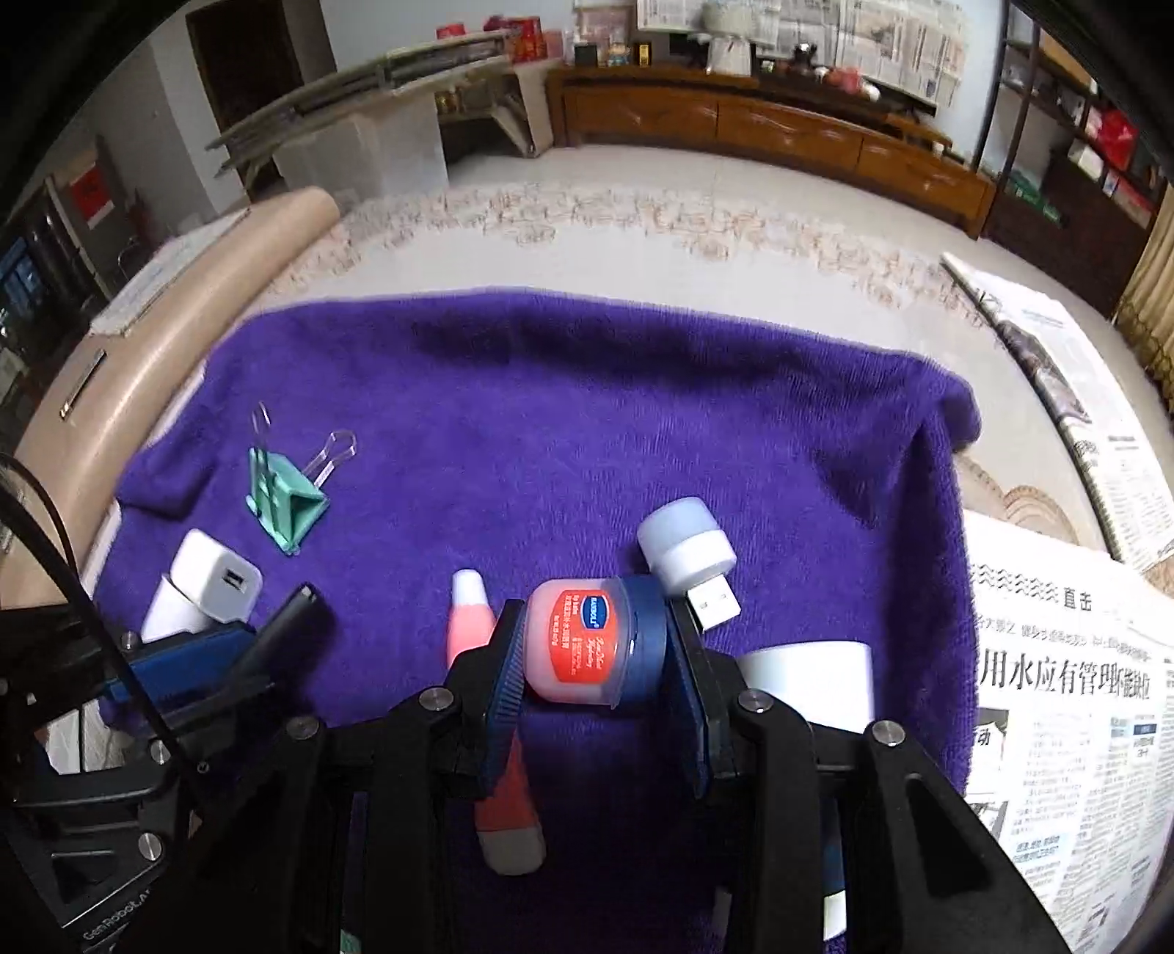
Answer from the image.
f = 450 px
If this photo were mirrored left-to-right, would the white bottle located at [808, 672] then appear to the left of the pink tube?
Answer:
yes
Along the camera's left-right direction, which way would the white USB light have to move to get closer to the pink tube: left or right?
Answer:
left
